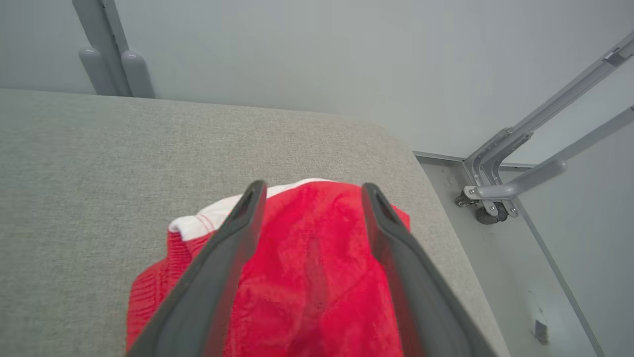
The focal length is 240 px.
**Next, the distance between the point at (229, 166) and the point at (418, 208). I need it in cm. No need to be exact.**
Around 20 centimetres.

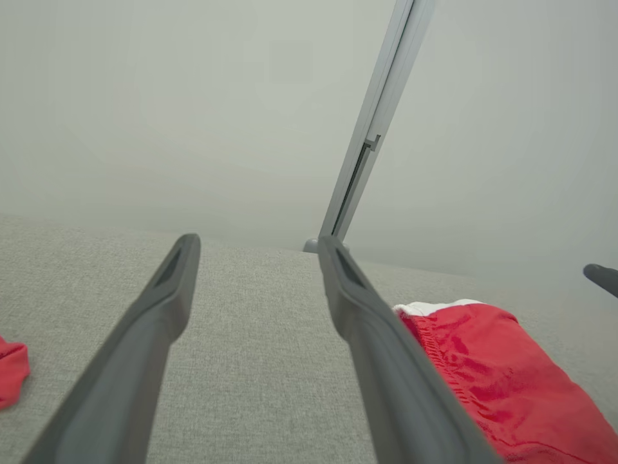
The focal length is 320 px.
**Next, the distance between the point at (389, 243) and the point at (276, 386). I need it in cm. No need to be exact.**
Around 62 centimetres.

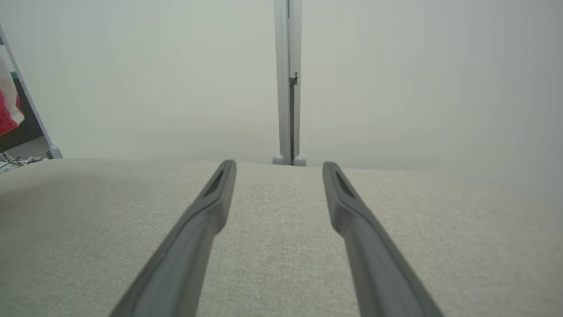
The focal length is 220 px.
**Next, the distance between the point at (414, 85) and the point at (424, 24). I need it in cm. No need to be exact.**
Around 14 centimetres.

